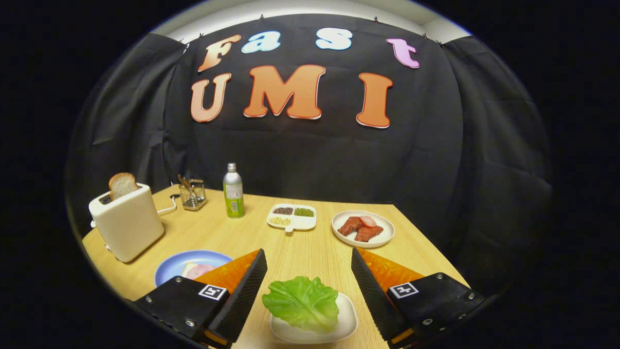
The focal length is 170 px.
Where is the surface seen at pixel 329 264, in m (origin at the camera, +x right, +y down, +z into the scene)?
(0.044, 0.232, 0.326)

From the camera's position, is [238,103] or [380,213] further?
[238,103]

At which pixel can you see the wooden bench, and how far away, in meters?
(295, 250), 0.371 meters

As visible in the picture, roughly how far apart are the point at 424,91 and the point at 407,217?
752 millimetres

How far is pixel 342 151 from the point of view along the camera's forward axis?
2.326 ft

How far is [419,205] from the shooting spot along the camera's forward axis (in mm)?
720

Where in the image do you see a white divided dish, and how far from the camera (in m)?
(292, 217), 0.512 m

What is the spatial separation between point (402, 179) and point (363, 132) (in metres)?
0.316

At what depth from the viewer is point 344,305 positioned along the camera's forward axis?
0.194m

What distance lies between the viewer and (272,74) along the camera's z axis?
0.623 m

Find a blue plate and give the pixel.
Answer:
[174,266]

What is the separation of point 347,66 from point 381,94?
8.20 inches

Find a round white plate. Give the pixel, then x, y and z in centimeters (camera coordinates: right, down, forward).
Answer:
(362,229), at (15.4, 18.0, 44.6)

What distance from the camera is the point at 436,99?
0.572 m

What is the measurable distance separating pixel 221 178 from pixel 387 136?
2.789 feet

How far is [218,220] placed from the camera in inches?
17.98

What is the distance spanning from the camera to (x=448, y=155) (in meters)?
0.629

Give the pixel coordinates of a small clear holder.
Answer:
(193, 194)

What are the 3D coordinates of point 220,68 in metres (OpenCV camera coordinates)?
(-0.484, -0.672, 0.633)

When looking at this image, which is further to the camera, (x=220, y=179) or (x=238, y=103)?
(x=220, y=179)

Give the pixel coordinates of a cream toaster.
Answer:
(127,225)

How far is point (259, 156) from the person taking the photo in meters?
0.747

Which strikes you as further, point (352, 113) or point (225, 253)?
point (352, 113)
